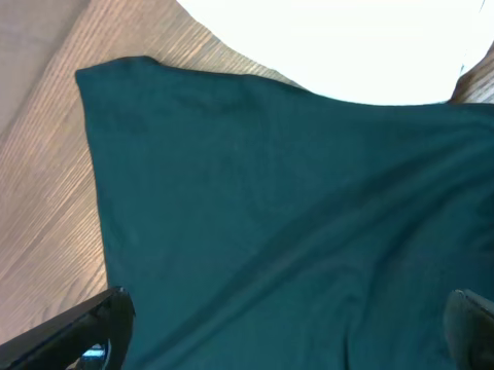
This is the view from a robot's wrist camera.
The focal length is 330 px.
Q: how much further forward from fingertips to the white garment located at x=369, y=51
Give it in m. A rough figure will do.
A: Approx. 0.15 metres.
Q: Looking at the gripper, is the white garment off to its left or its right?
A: That's right.
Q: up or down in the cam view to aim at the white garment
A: Nudge it up.
